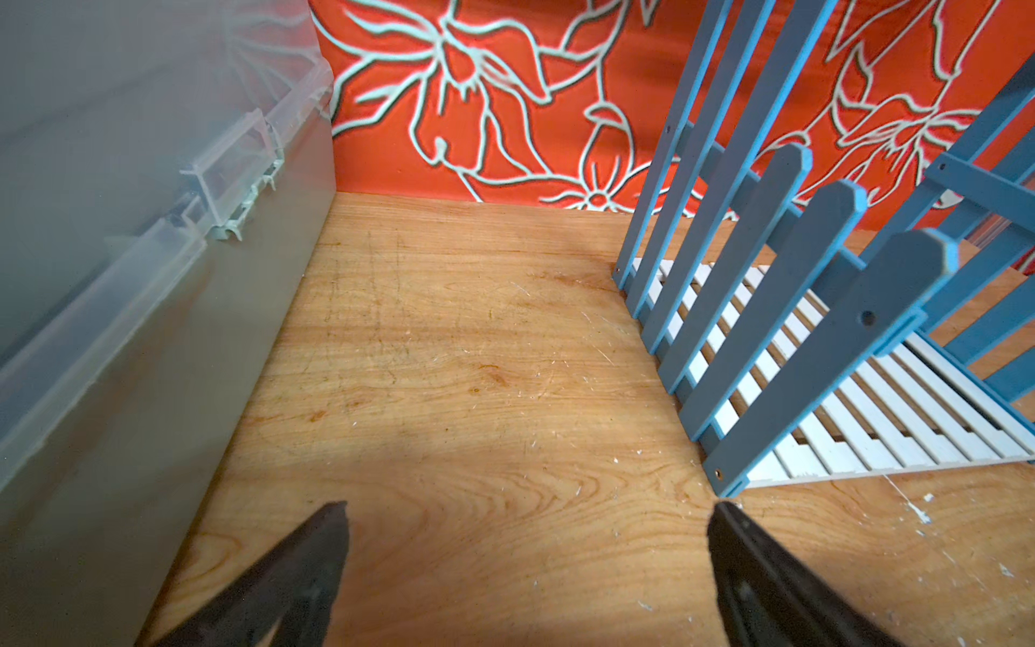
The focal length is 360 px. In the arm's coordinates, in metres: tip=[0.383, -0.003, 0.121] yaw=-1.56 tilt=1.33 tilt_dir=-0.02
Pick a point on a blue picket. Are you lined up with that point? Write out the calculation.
Blue picket: pixel (835, 210)
Spot straight below the gripper: (490, 619)
Gap right in the picture ≈ 0.121 m
Gap up in the picture ≈ 0.098 m
Picture right, in the arm's axes = (cos(yaw), sin(yaw)) = (cos(-1.56), sin(-1.56)) = (0.011, -1.000)
Picture up, in the arm's axes = (-sin(yaw), cos(yaw)) = (1.000, 0.011)
Move = gap right × picture right + gap up × picture up = 0.121 × (0.011, -1.000) + 0.098 × (1.000, 0.011) = (0.099, -0.120) m
Target = tip + move = (0.383, -0.003) + (0.099, -0.120) = (0.482, -0.123) m
Length of the move = √(0.099² + (-0.120)²) = 0.156 m
Lined up (within 0.02 m)? 0.156 ≥ 0.02, so no
